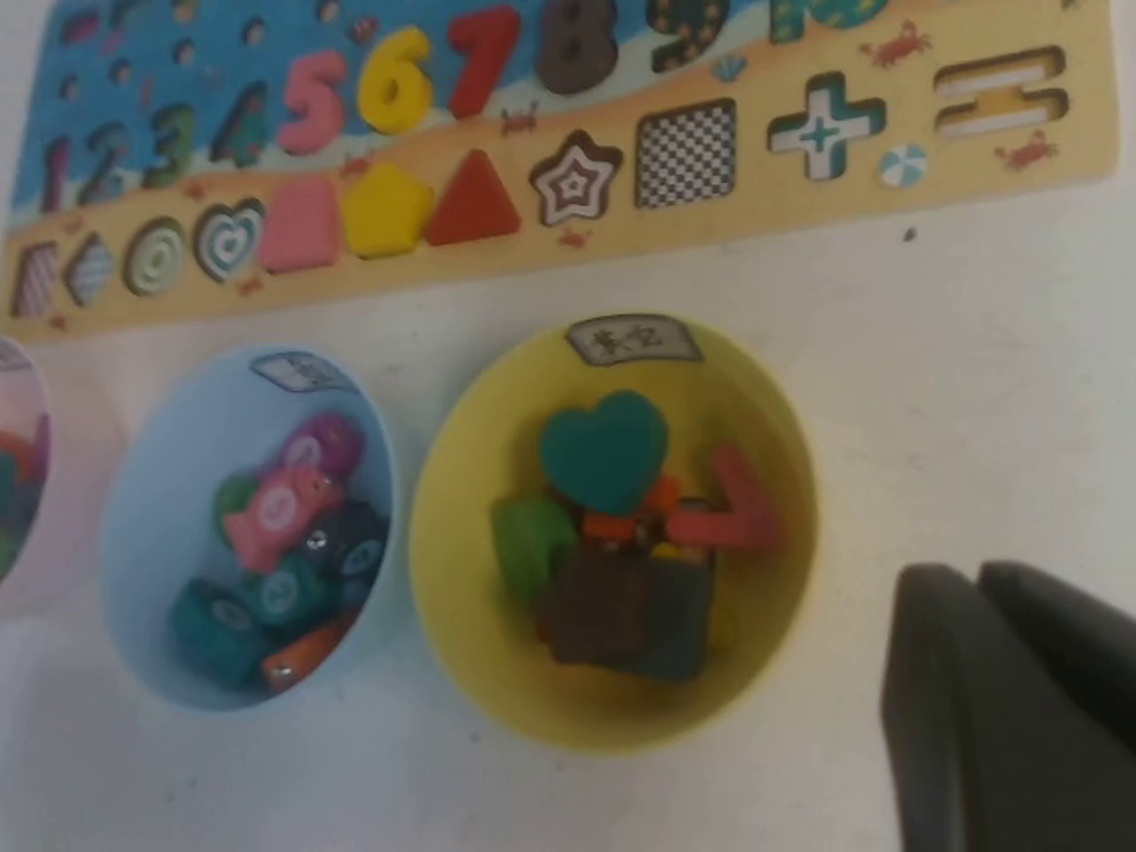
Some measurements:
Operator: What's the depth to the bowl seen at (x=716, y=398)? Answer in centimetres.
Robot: 33.3
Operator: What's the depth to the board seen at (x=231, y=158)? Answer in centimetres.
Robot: 46.6
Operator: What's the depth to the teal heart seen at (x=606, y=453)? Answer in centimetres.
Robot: 31.6
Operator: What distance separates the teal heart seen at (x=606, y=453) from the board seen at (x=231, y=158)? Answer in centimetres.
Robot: 24.9
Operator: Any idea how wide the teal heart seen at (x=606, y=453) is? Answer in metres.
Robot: 0.038
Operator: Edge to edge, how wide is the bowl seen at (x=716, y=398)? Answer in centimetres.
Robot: 12.1
